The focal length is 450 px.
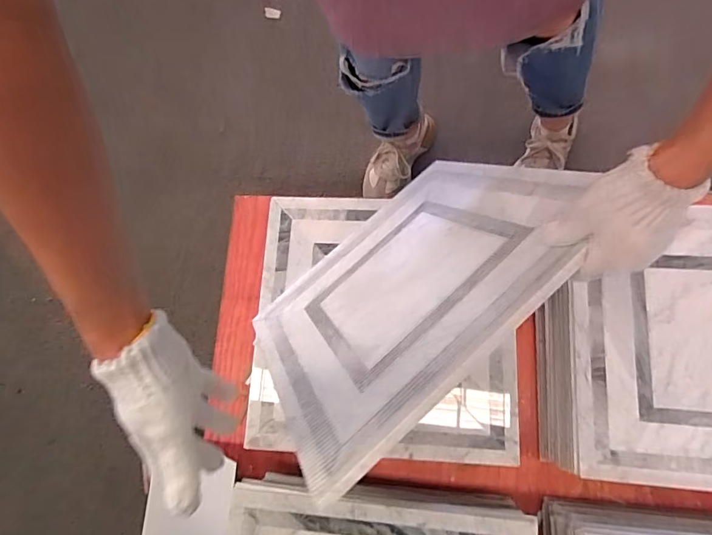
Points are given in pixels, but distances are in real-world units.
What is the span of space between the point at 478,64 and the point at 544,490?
88.2cm

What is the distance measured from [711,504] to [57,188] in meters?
0.985

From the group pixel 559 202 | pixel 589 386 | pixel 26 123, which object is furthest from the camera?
pixel 589 386

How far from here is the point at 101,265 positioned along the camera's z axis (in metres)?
0.289

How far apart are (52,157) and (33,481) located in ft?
3.232

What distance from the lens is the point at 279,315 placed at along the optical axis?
681mm

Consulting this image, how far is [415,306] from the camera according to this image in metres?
0.492

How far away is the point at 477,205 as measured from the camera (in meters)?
0.567

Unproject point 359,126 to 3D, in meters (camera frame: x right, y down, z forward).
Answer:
(0.008, -0.328, 1.053)

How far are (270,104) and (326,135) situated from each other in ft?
0.598

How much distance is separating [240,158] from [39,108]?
854 millimetres

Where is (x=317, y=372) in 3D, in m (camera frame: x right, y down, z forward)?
(-0.044, 0.120, 0.517)

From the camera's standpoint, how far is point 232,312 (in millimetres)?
853

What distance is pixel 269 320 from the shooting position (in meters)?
0.680

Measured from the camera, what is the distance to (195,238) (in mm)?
1010

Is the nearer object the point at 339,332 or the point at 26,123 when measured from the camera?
the point at 26,123

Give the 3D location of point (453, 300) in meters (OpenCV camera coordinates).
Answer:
(0.098, 0.033, 0.456)

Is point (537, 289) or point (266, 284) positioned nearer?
point (537, 289)

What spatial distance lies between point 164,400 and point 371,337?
241mm

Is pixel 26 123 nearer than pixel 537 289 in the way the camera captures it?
Yes

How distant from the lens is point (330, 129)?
1.079 metres

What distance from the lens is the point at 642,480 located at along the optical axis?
609mm

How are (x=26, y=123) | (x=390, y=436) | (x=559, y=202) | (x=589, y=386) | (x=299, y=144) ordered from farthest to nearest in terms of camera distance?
(x=299, y=144) → (x=589, y=386) → (x=559, y=202) → (x=390, y=436) → (x=26, y=123)
